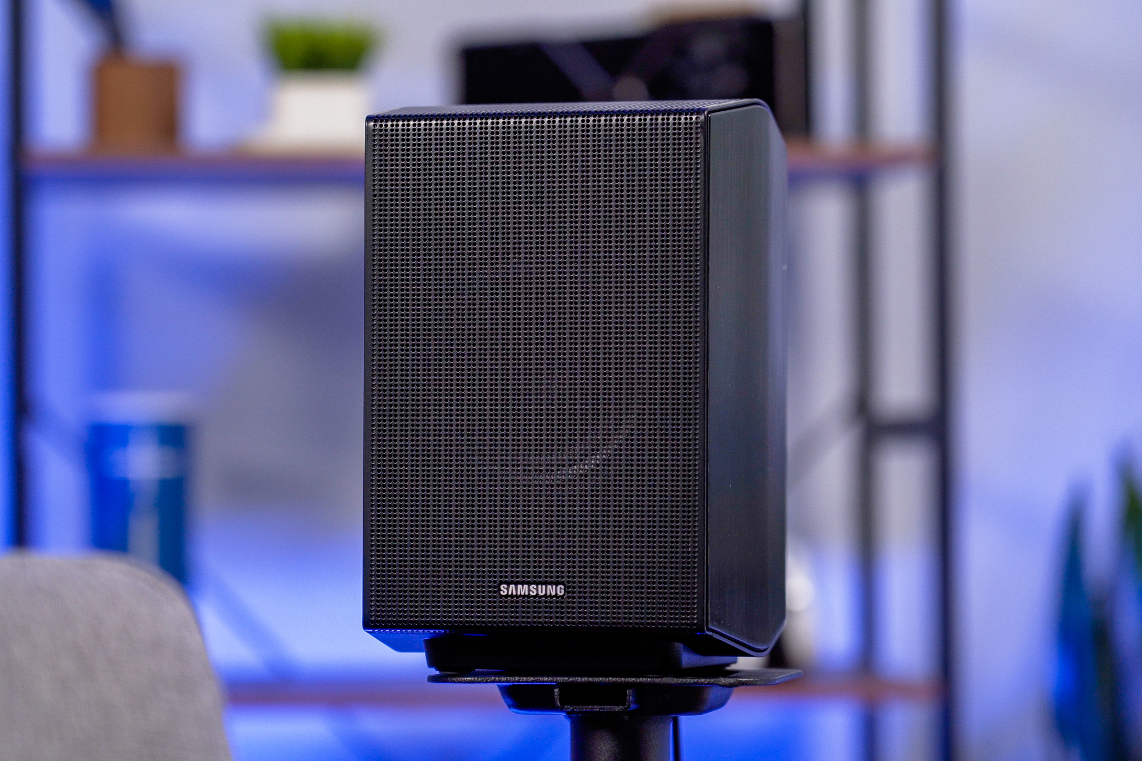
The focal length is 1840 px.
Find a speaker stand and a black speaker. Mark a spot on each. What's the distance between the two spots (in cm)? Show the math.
Speaker stand: at (620, 705), depth ≈ 66.6 cm
Black speaker: at (574, 384), depth ≈ 65.2 cm
Gap across the image ≈ 11.8 cm
Depth gap = 66.6 - 65.2 = 1.4 cm
Straight-line distance = √(gap across the image² + depth gap²) = √(11.8² + 1.4²) = 11.9 cm
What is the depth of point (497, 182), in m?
0.657
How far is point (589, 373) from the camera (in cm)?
65.1
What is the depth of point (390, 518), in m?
0.658
